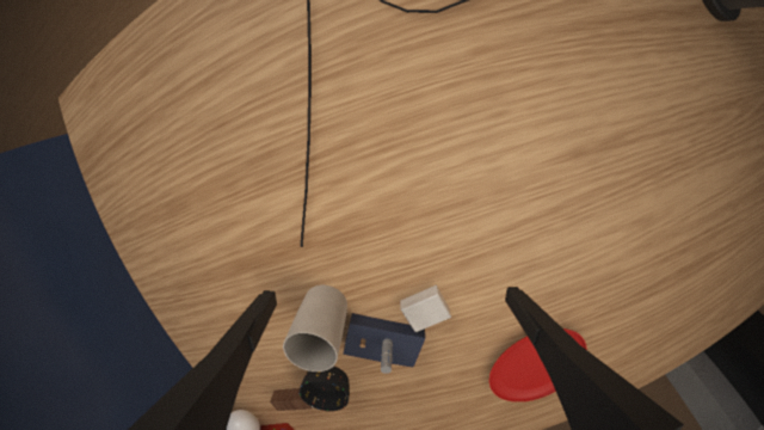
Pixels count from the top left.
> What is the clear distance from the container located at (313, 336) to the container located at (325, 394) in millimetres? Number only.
71
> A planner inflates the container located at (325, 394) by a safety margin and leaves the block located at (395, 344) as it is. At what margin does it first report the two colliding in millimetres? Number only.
42
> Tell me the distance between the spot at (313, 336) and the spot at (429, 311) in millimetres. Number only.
127
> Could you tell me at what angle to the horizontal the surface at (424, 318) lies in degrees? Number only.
0
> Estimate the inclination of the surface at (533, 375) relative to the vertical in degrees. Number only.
90
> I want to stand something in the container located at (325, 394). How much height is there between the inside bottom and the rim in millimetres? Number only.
32
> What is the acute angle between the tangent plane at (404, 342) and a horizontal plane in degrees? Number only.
1
